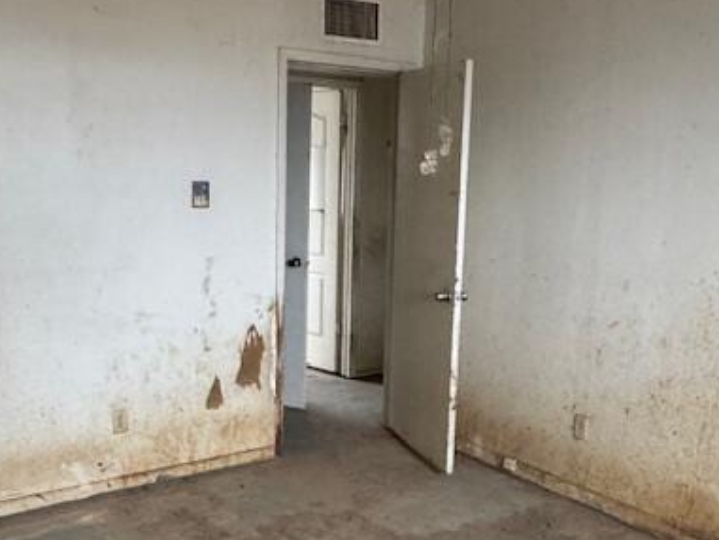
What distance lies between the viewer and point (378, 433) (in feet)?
14.5

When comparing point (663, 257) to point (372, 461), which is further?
point (372, 461)

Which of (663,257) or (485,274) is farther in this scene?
(485,274)

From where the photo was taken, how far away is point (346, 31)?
12.9ft

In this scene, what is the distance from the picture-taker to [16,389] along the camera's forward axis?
131 inches

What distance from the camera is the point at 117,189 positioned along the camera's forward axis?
3.47m

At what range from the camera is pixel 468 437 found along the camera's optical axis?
13.3 ft

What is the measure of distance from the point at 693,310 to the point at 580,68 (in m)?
1.14

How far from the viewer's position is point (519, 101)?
3658mm

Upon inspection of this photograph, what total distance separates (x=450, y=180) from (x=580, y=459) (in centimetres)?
138

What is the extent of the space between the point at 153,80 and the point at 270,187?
717 mm

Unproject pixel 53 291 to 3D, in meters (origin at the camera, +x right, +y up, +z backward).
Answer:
(-1.25, -0.09, -3.37)

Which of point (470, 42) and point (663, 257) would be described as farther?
point (470, 42)

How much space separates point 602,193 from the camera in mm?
3315

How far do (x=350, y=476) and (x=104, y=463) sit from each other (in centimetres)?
110

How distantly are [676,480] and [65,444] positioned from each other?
2536 millimetres

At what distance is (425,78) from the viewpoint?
12.8ft

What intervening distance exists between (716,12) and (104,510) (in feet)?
10.2

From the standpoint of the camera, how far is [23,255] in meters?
3.28

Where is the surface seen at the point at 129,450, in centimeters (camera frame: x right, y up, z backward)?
(-102, -81, -362)

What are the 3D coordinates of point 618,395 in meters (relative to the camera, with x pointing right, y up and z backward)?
(1.09, -0.53, -3.30)
